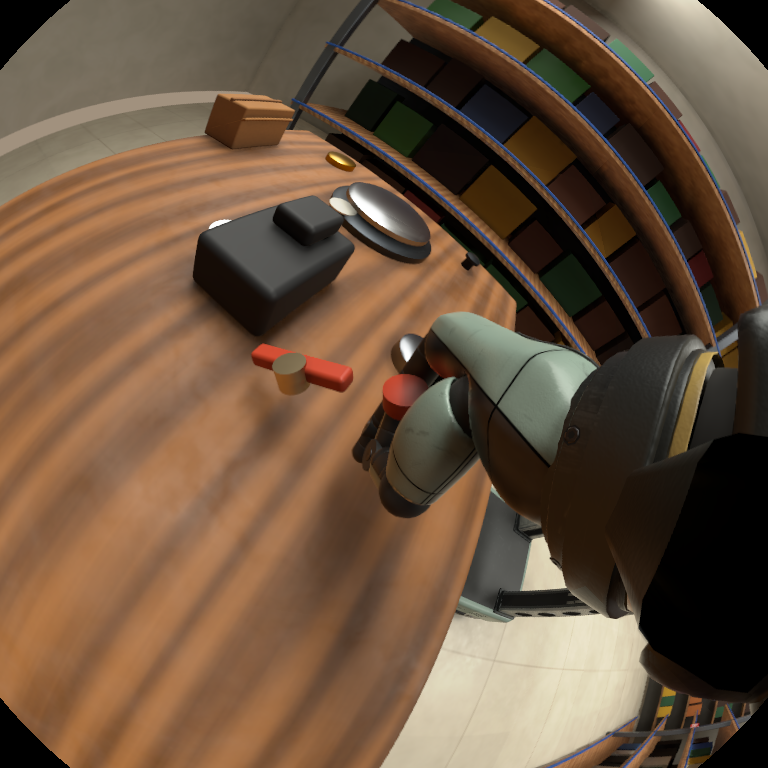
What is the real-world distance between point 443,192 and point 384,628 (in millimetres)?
1980

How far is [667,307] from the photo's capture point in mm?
1418

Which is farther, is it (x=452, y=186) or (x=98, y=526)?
(x=452, y=186)

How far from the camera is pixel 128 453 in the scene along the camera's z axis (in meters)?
0.136

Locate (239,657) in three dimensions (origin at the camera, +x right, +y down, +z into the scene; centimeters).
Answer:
(-8.9, 16.8, 11.3)

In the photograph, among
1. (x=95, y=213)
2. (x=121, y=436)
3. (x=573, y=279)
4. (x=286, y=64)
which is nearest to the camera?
(x=121, y=436)

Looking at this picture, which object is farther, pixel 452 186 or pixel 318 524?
pixel 452 186

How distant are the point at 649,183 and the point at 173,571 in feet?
8.296

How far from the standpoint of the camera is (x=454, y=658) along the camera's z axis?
2.857 feet

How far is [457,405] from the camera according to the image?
8.8 centimetres

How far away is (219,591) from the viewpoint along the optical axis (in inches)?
5.15

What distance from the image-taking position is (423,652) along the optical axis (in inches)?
6.78

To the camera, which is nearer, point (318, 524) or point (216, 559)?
point (216, 559)

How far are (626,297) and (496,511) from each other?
1424 mm

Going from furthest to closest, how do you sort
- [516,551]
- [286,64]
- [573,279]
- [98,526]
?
[286,64], [573,279], [516,551], [98,526]

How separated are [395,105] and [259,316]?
212.8 cm

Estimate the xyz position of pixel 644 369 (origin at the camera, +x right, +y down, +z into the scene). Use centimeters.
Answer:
(4.5, -0.2, 3.7)

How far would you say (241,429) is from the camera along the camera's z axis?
190 millimetres

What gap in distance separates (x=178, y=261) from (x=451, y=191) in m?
1.990

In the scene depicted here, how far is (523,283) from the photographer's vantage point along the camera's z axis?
1.556 m

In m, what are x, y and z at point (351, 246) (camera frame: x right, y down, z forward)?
(-0.031, -0.133, 0.267)

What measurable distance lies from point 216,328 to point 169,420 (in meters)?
0.084

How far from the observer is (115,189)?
0.623 ft
